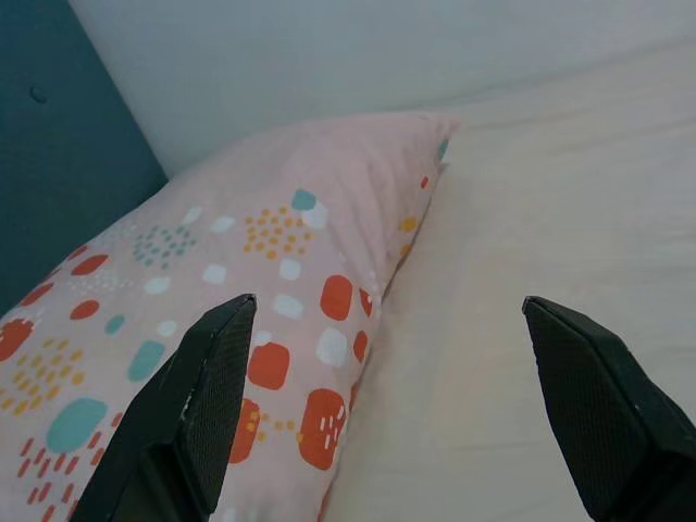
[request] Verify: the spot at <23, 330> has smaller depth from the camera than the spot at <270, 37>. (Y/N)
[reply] Y
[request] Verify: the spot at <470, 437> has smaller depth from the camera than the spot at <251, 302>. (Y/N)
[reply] N
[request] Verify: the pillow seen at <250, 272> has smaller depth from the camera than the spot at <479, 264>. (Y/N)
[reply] Y
